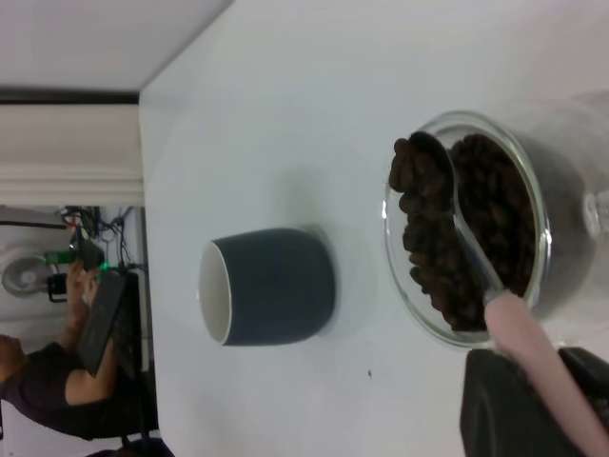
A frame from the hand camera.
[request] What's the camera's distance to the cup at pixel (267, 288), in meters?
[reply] About 0.421 m from the camera.
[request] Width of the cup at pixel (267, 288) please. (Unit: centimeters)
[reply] I'd put it at 11.2 cm.
